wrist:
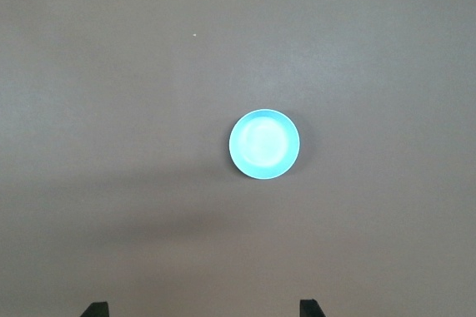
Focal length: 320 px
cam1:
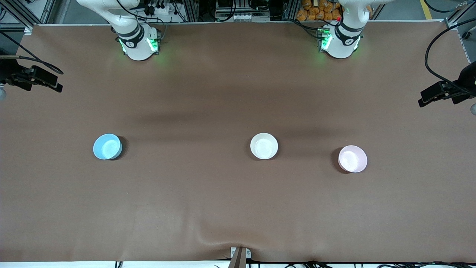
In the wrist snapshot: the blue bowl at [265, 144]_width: 12.6 centimetres
